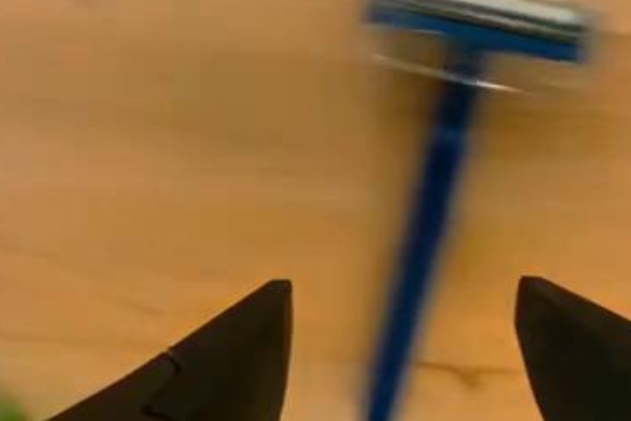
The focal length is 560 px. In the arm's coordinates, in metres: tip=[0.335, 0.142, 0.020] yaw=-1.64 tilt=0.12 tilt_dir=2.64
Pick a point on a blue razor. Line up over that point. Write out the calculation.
Blue razor: at (437, 217)
Going straight down, the gripper lands at: (416, 248)
Offset right in the picture ≈ 0.004 m
Offset up in the picture ≈ 0.008 m
Picture right, in the arm's axes = (cos(yaw), sin(yaw)) = (cos(-1.64), sin(-1.64)) = (-0.069, -0.998)
Picture up, in the arm's axes = (-sin(yaw), cos(yaw)) = (0.998, -0.069)
Move = offset right * picture right + offset up * picture up = 0.004 * (-0.069, -0.998) + 0.008 * (0.998, -0.069) = (0.008, -0.005) m
Target = tip + move = (0.335, 0.142) + (0.008, -0.005) = (0.343, 0.137) m
Distance to move = sqrt(0.008^2 + (-0.005)^2) = 0.009 m
Lined up before moving (within 0.02 m)? 0.009 < 0.02, so yes
